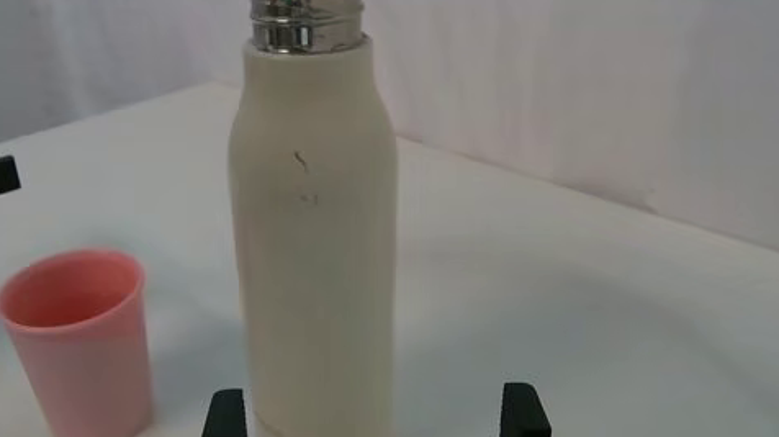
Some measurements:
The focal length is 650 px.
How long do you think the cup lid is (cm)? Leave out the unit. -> 10.0
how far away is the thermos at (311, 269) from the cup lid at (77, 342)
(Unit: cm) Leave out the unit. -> 12.1
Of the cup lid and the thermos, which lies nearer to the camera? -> thermos
